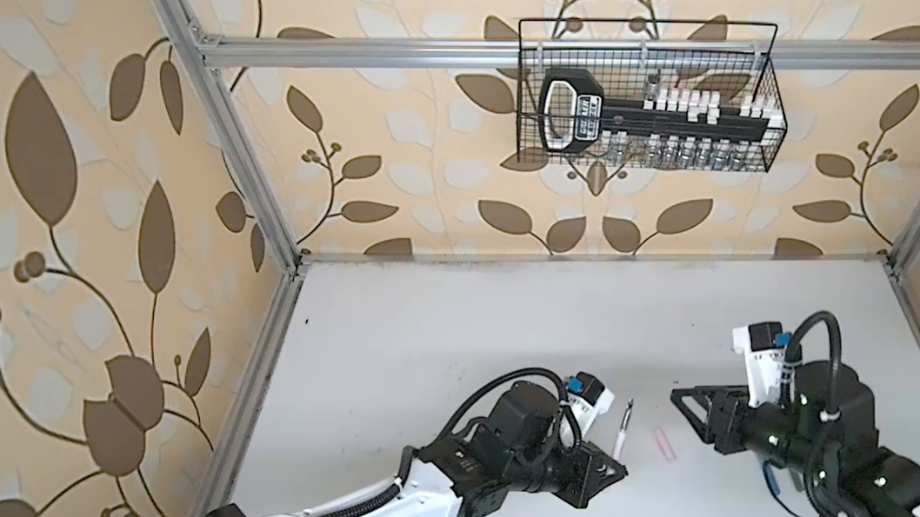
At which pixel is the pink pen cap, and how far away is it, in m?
(664, 444), 0.969 m
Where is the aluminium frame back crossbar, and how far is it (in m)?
(204, 50), 0.923 m
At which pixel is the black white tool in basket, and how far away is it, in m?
(574, 111), 0.847 m
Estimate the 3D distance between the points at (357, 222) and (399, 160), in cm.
17.4
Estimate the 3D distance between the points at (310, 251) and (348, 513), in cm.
88.7
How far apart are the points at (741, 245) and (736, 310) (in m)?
0.15
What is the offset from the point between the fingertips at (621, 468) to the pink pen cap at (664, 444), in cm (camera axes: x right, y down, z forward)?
8.2, -0.1, 15.9
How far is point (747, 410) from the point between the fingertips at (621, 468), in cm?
19.4
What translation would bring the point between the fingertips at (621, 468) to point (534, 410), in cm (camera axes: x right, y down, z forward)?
-10.5, -9.6, -16.2
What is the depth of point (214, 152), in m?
1.03
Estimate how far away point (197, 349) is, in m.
0.97
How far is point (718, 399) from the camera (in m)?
0.70
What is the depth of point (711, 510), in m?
0.90
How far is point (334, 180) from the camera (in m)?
1.13
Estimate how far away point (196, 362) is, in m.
0.97
